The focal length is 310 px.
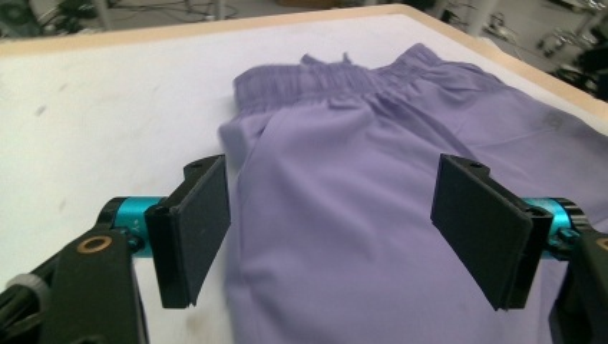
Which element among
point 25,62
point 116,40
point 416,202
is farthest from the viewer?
point 116,40

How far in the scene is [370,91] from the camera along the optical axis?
11.67 inches

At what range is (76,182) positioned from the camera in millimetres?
194

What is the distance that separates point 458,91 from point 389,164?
0.14m

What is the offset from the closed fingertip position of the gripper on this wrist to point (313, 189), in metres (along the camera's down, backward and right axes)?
(0.005, -0.105, -0.003)

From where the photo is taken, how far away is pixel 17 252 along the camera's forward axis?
159 mm

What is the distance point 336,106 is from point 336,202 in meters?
0.09

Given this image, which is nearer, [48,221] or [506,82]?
[48,221]

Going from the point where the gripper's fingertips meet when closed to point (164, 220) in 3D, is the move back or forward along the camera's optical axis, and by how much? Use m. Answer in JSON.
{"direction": "back", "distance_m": 0.044}

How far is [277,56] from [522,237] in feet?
1.07

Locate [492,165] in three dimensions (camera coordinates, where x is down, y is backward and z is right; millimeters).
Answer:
(-6, -268, 163)

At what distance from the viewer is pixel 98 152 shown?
0.21m

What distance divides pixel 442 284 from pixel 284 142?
138 mm

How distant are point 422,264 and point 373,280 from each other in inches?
1.38

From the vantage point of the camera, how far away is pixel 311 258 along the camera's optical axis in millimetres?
182

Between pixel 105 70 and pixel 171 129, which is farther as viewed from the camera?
pixel 105 70

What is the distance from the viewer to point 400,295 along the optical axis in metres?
0.17

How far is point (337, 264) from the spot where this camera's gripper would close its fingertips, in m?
0.08

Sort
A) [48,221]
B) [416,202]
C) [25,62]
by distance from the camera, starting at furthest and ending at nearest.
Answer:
[25,62]
[416,202]
[48,221]

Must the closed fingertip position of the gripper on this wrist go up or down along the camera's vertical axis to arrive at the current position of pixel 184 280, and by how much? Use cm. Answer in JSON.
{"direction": "down", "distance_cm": 1.8}

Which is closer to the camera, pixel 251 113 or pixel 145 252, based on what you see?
pixel 145 252

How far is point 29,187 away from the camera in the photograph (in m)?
0.19

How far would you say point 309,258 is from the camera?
182 millimetres

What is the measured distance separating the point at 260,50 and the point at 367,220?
0.793 ft

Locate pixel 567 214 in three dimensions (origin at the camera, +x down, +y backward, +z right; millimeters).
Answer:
(10, -76, 64)

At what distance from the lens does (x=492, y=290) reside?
3.12 inches

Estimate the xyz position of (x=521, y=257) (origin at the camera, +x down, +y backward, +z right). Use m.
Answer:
(0.020, -0.072, 0.050)
